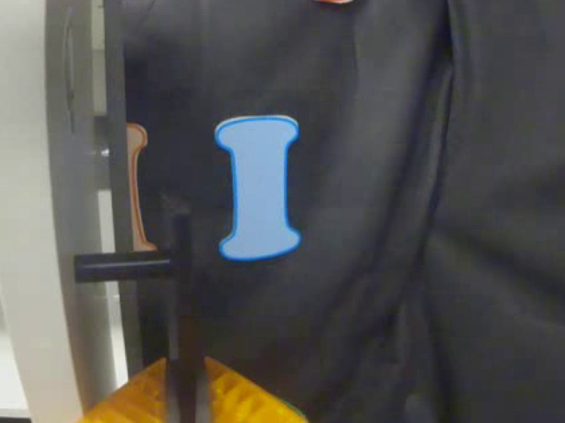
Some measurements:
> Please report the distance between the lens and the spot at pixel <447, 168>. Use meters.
Its depth is about 0.846 meters.
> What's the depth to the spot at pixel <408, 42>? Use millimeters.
It's roughly 778 millimeters from the lens.
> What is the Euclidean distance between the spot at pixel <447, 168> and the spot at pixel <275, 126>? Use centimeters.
Straight line: 37.6 centimeters.
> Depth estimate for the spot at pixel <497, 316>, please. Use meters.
Roughly 0.772 meters.
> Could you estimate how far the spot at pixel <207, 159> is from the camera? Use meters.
The camera is 0.728 meters from the spot at pixel <207, 159>.
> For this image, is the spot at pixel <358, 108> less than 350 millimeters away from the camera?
nope
